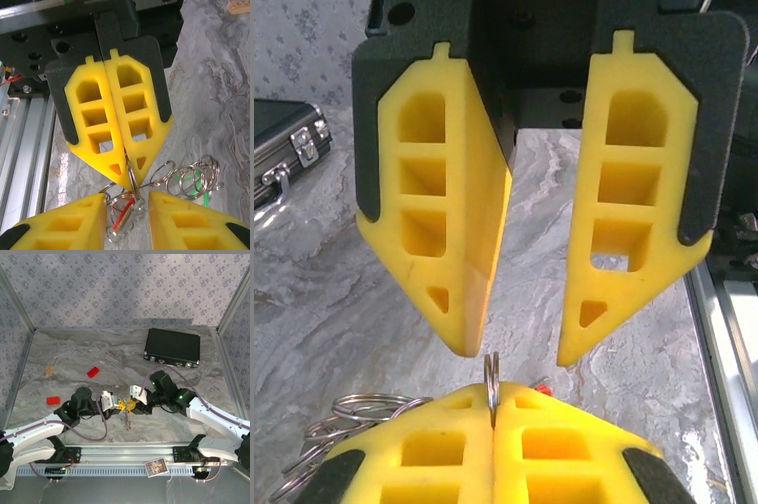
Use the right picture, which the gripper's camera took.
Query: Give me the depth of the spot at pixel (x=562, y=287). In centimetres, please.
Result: 33.4 cm
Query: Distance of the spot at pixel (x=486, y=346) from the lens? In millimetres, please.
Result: 295 mm
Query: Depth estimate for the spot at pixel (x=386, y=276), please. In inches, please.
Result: 13.8 in
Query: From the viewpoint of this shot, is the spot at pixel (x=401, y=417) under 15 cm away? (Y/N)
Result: Y
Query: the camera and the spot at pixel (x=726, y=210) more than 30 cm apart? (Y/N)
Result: Y
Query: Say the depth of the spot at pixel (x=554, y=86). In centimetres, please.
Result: 11.9 cm
